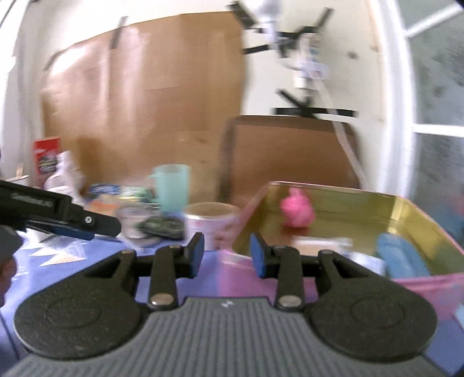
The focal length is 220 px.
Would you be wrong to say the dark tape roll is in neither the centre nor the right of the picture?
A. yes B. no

B. no

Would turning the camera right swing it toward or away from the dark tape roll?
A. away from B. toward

A. away from

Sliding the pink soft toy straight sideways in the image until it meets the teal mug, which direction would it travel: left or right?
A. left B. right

A. left

